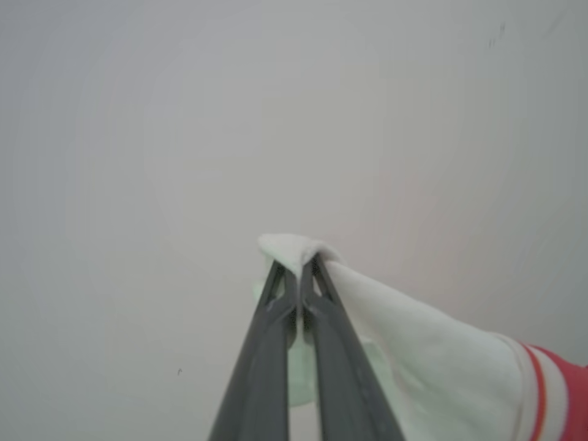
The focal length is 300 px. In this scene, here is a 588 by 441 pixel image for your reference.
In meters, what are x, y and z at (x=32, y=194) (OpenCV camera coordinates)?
(-0.320, -0.032, 0.363)

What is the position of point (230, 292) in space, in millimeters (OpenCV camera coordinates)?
(-77, 88, 372)

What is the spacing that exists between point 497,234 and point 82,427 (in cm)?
59.1

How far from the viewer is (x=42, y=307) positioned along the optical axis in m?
0.366

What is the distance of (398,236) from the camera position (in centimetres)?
38.0

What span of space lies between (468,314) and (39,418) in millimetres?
573

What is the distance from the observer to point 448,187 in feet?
1.248

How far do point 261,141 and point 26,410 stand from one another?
0.457 m

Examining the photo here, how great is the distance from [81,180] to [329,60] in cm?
33.7

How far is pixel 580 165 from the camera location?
387 mm

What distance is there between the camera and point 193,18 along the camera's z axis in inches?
14.27

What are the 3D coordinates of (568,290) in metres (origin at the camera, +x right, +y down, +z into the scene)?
(0.379, 0.097, 0.398)

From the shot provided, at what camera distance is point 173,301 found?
1.211 feet

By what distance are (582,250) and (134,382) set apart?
2.025ft

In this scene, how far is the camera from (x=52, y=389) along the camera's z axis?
0.375 m

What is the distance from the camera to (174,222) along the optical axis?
0.366m

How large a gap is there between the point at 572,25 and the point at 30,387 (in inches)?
34.07

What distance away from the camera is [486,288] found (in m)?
0.390
